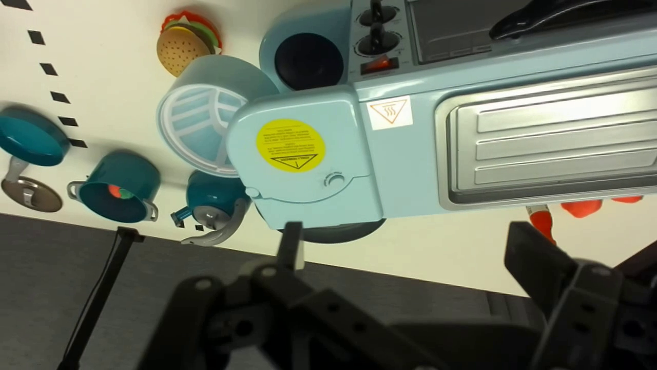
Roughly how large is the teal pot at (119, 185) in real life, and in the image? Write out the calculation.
Physical span ≈ 13.4 cm
Edges: (113, 220), (123, 150)
Span in pixels = sqrt((123 - 113)^2 + (220 - 150)^2) = 71 px
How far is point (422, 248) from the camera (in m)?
0.840
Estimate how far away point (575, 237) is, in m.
0.761
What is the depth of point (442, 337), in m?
0.090
